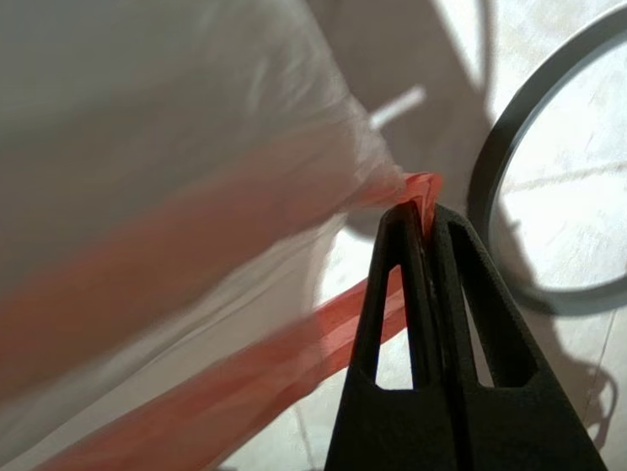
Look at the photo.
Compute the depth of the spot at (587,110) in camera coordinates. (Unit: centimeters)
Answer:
Somewhere near 33.9 cm.
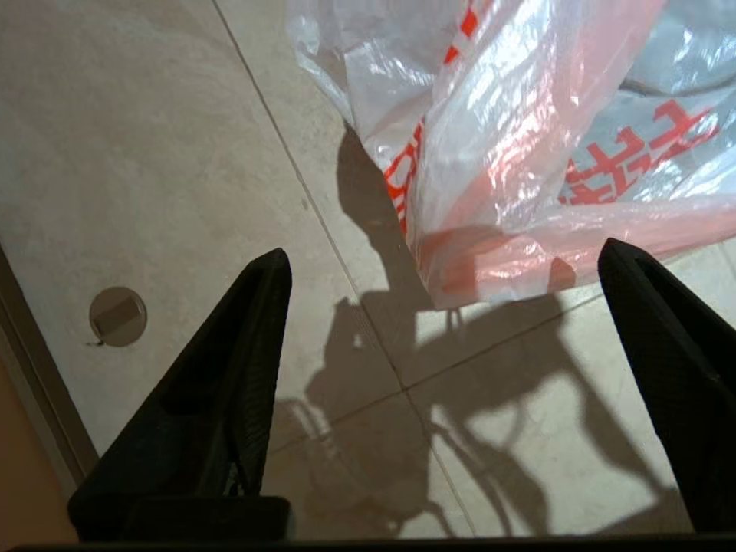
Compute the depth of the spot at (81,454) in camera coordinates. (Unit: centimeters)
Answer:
Somewhere near 49.2 cm.
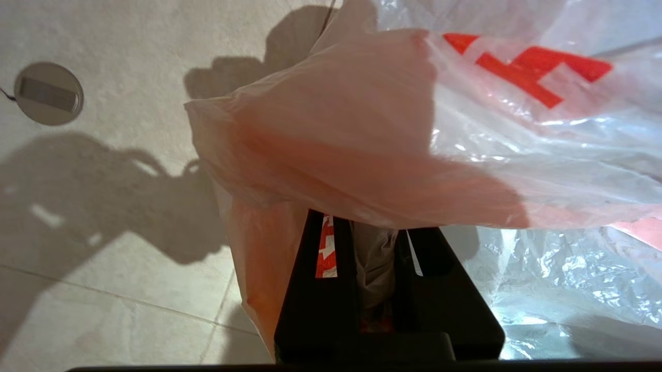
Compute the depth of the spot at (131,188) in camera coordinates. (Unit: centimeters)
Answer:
Somewhere near 34.6 cm.
